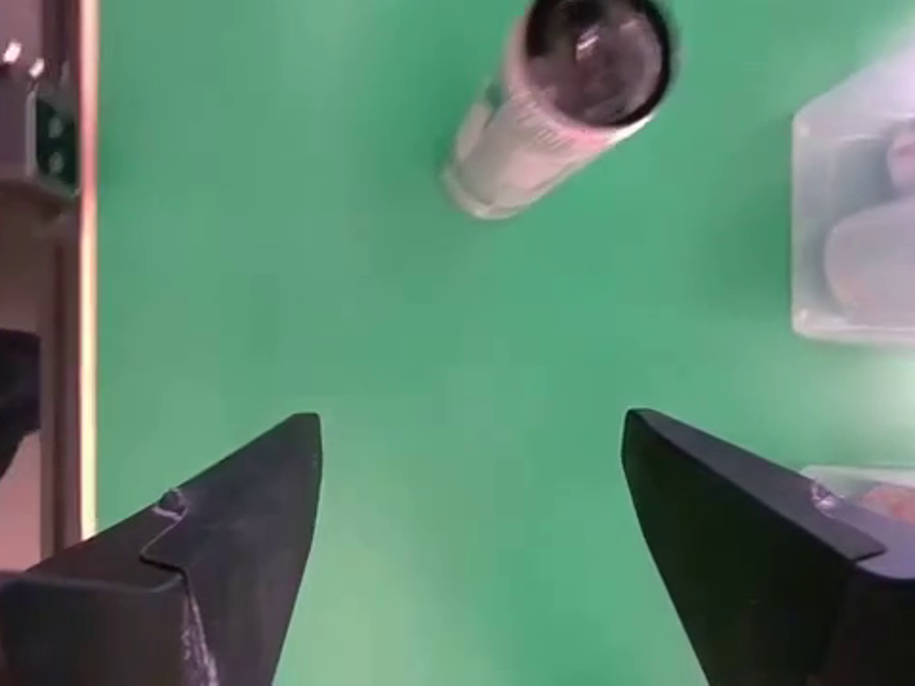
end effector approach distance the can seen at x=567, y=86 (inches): 5.2
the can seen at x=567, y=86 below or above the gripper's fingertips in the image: above
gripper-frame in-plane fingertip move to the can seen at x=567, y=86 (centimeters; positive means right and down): (3.8, -6.3)
